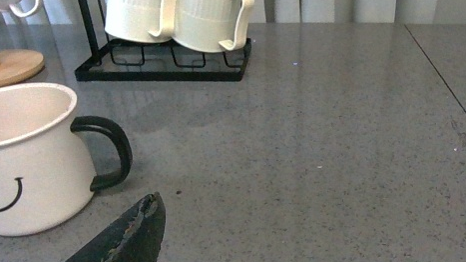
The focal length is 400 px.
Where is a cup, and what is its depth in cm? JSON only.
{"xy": [21, 157], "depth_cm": 25.7}
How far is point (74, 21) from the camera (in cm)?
73.2
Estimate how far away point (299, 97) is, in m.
0.47
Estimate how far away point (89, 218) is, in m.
0.30
